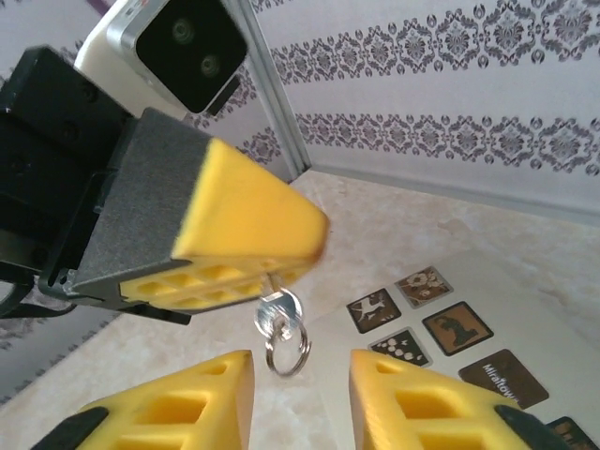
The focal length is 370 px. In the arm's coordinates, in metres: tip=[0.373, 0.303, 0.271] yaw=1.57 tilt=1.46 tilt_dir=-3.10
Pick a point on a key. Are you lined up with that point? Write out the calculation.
Key: pixel (278, 309)
Where the gripper would land if it went straight down: below the picture
Gap right in the picture: about -0.004 m
Gap up in the picture: about 0.015 m
Picture right, in the arm's axes = (cos(yaw), sin(yaw)) = (cos(1.57), sin(1.57)) = (0.001, 1.000)
Picture up, in the arm's axes = (-sin(yaw), cos(yaw)) = (-1.000, 0.001)
Move = gap right * picture right + gap up * picture up = -0.004 * (0.001, 1.000) + 0.015 * (-1.000, 0.001) = (-0.015, -0.004) m
Target = tip + move = (0.373, 0.303) + (-0.015, -0.004) = (0.358, 0.299) m
Distance to move = sqrt((-0.015)^2 + (-0.004)^2) = 0.016 m
Lined up (within 0.02 m)? 0.016 < 0.02, so yes
